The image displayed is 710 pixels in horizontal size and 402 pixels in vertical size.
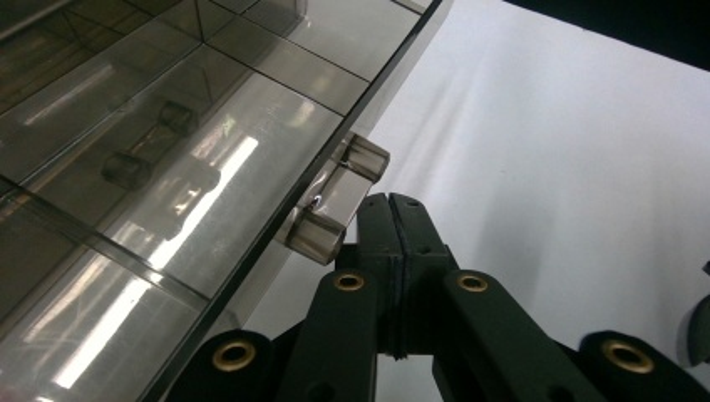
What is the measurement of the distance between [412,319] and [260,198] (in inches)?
3.20

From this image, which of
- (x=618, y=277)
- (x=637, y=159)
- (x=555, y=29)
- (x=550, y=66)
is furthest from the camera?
(x=555, y=29)

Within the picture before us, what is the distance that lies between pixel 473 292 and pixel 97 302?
0.111 metres

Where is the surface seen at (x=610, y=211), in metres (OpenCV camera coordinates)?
(0.113, 0.005, 0.159)

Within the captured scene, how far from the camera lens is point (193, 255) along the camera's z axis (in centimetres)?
12.2

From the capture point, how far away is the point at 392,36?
19.8 centimetres

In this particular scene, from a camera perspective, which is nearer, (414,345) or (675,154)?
(414,345)

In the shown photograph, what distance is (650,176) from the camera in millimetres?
174

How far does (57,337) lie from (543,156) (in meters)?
0.196

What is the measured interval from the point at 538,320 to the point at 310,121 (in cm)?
11.9

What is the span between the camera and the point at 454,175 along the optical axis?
0.512 ft

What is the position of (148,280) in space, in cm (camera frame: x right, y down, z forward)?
(-6.7, 2.6, 11.6)

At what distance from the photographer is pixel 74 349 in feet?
0.340

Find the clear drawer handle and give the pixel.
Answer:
[335,201]

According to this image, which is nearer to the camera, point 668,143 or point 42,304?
point 42,304

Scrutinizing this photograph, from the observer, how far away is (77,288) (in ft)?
0.366

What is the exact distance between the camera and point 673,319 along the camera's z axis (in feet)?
0.452

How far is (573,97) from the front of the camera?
7.66 inches
